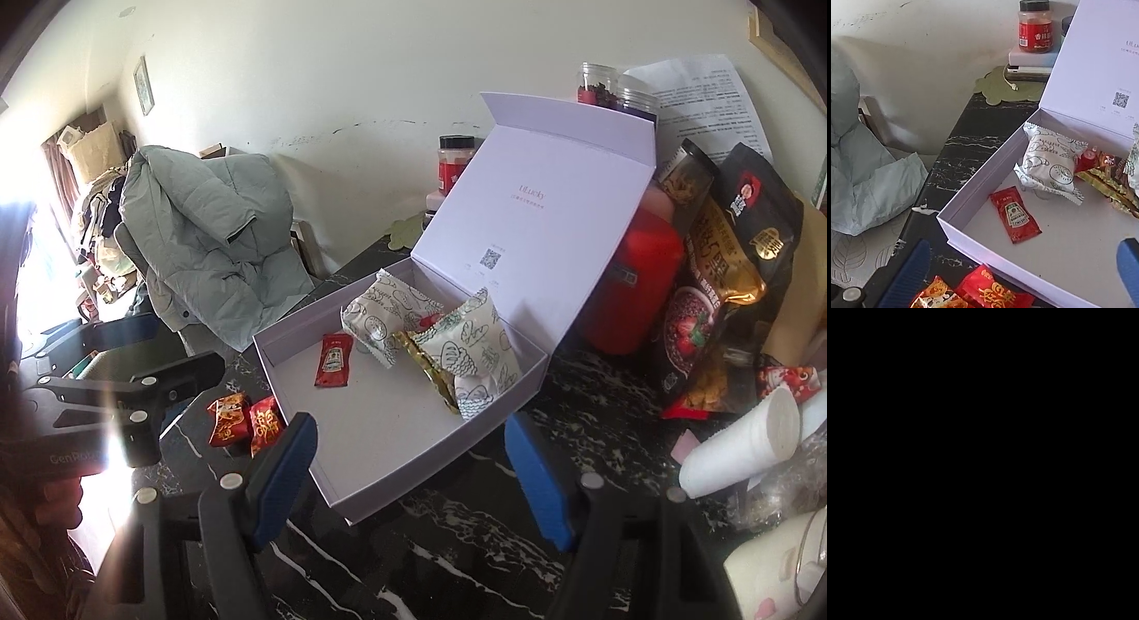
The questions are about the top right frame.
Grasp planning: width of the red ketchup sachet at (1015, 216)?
0.033 metres
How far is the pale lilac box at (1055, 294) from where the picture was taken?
0.224 metres
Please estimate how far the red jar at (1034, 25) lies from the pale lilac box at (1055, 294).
0.457 metres
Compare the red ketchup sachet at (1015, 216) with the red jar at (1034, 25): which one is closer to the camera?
The red ketchup sachet
